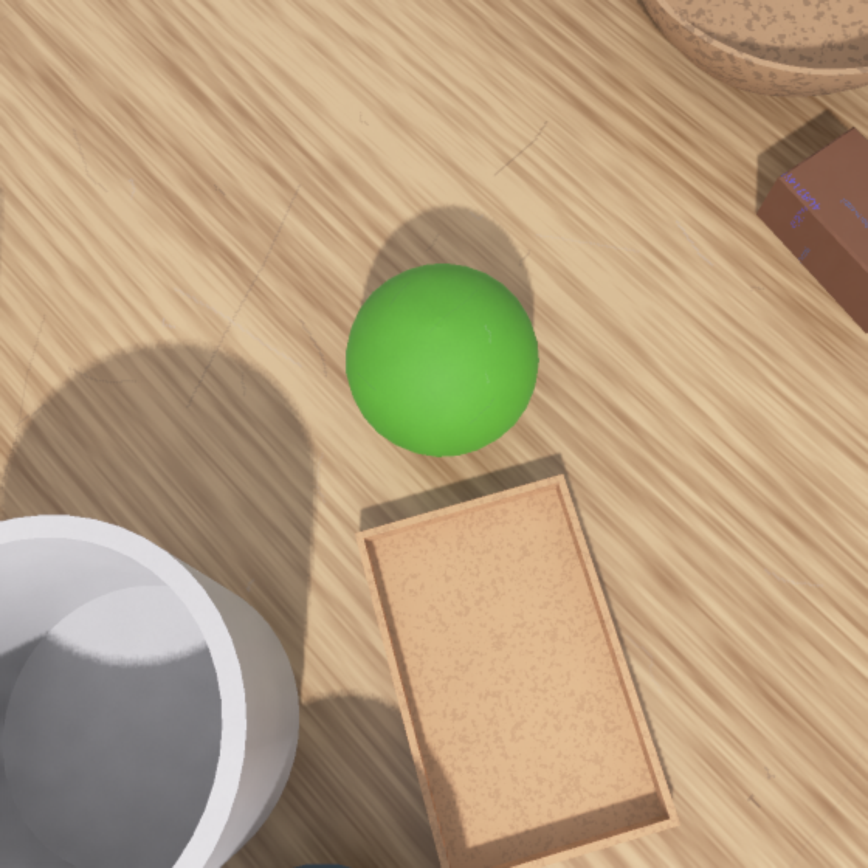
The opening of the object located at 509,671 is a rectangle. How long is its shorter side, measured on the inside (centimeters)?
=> 5.8
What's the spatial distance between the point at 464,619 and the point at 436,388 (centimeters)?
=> 7.1
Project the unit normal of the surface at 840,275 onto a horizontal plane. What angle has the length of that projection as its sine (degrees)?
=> 90
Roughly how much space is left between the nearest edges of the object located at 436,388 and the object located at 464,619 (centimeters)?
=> 1.4
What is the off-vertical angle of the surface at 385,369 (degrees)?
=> 51
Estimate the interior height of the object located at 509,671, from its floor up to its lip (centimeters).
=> 0.8
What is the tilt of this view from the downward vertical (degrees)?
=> 17
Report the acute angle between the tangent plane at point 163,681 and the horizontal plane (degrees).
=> 0
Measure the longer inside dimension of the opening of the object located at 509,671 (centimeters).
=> 9.3
